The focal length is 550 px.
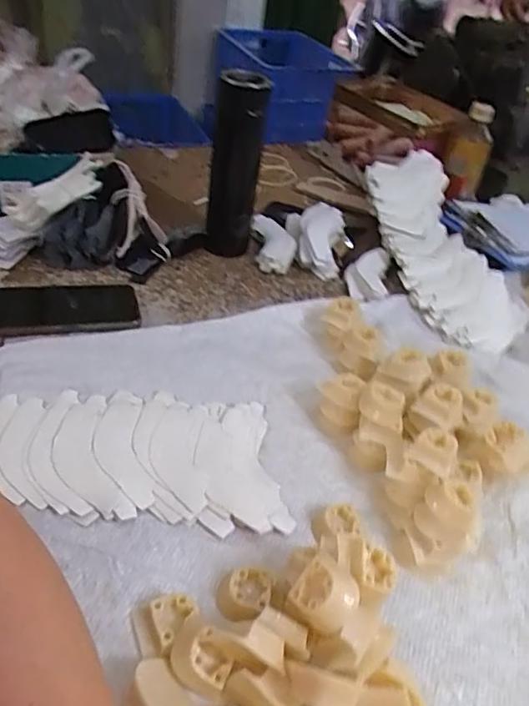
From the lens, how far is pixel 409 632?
1.281ft

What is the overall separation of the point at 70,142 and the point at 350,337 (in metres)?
0.44

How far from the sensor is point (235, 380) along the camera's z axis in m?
0.56

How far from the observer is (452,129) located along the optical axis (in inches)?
35.11

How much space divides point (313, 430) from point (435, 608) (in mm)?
186

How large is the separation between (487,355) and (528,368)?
0.04 metres

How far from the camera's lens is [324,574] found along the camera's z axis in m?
0.34

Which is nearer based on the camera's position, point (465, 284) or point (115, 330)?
point (115, 330)

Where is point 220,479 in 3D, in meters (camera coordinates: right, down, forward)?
(-0.036, 0.105, 0.453)

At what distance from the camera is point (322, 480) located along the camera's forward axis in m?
0.49

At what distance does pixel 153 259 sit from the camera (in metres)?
0.71

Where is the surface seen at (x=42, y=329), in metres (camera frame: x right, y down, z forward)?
(-0.231, -0.025, 0.571)

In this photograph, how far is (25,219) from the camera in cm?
65.7

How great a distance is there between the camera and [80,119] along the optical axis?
2.318ft

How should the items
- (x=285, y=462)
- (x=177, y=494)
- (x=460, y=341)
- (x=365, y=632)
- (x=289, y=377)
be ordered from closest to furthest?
(x=365, y=632)
(x=177, y=494)
(x=285, y=462)
(x=289, y=377)
(x=460, y=341)

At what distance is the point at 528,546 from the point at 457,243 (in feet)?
1.45

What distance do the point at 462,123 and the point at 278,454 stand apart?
0.68 metres

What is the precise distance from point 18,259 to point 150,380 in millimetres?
282

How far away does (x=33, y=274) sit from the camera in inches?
25.41

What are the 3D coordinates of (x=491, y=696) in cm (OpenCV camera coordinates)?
(15.2, 22.9, 36.6)

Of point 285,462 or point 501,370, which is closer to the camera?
point 285,462

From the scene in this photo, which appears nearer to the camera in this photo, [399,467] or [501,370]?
[399,467]

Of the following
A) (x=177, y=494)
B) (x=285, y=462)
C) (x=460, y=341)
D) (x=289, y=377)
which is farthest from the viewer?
(x=460, y=341)
